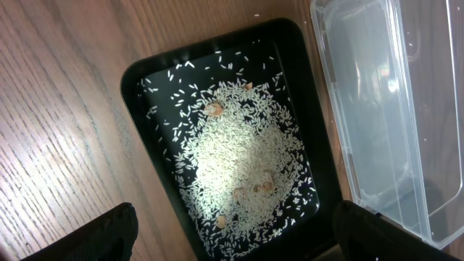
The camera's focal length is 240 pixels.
- Determine whether the black tray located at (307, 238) is within 0.6 meters of the end-effector fingertips. (Y/N)
= Y
